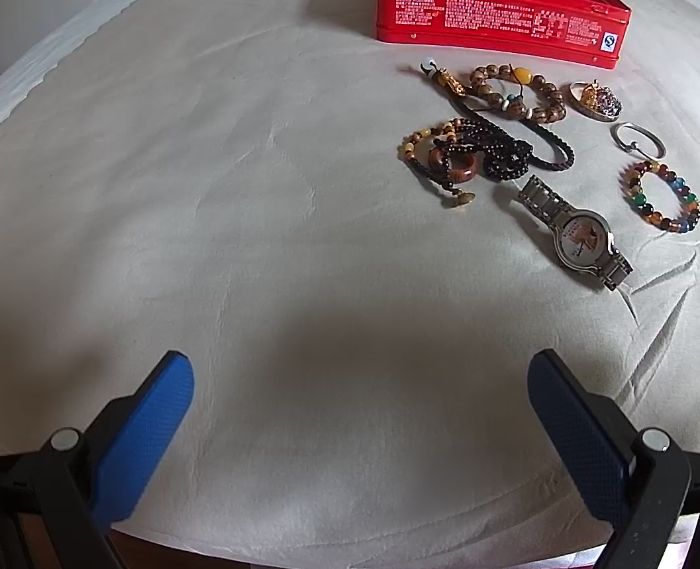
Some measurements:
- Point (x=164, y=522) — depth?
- 13 centimetres.
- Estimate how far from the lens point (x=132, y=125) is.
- 27 centimetres.
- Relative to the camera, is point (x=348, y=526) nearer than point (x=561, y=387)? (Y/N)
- N.
